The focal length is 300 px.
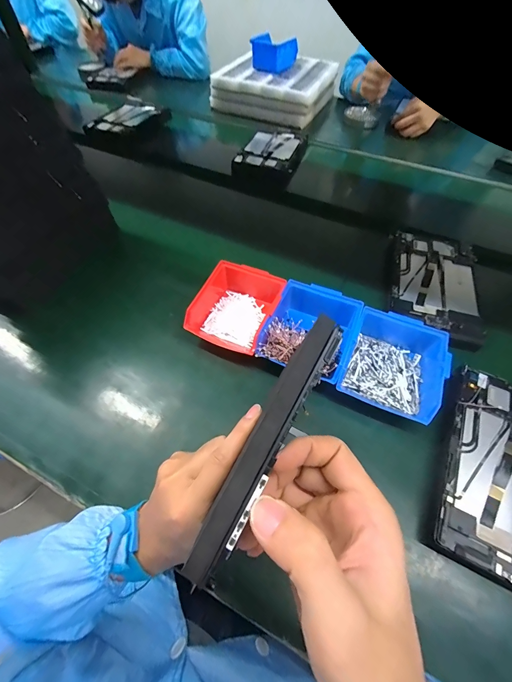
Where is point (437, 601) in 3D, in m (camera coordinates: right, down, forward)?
(0.188, 0.269, 0.305)

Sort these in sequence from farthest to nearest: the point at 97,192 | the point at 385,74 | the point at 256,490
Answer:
the point at 385,74 → the point at 97,192 → the point at 256,490

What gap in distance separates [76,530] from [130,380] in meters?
0.20

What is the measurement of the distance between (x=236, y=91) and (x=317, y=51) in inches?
52.32

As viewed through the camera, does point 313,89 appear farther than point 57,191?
Yes

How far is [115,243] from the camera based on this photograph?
1.930 feet

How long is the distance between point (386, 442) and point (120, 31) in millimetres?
1636

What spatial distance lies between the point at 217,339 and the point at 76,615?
13.06 inches

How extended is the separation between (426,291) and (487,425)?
0.24m

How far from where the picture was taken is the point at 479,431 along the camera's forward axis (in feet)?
1.24

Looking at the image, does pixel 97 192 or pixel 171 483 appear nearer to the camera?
pixel 171 483

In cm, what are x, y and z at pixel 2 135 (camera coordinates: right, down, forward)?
(-30.7, -24.9, 35.8)

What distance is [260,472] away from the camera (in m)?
0.15

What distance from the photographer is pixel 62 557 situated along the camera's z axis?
0.25 meters

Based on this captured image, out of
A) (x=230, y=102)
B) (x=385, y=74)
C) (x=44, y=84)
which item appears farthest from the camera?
(x=44, y=84)

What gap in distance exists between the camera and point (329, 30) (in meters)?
1.70

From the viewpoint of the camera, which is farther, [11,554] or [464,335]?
[464,335]

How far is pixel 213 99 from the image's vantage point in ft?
3.10

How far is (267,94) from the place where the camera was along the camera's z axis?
0.89m

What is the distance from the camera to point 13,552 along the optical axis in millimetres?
277

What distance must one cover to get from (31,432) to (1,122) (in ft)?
1.26

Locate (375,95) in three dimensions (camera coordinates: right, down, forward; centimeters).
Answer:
(34.5, -71.0, 85.2)

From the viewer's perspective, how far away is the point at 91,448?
39.0 centimetres
